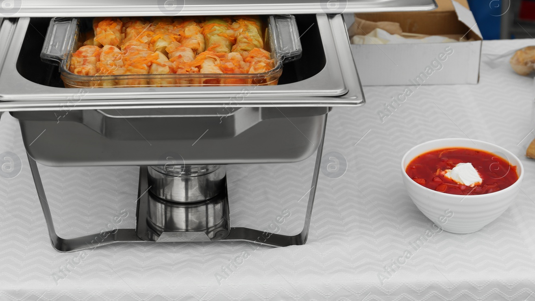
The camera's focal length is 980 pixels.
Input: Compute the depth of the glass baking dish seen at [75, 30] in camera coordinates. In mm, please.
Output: 1039 mm.
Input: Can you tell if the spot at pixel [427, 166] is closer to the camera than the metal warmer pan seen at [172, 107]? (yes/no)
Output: No.
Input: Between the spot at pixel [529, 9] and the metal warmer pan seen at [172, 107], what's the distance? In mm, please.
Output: 1680 mm.
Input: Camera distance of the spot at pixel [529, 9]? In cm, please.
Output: 238.6 cm.
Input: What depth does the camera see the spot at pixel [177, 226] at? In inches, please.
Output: 40.7 in.
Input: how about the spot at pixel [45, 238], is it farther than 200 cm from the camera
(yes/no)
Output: No.
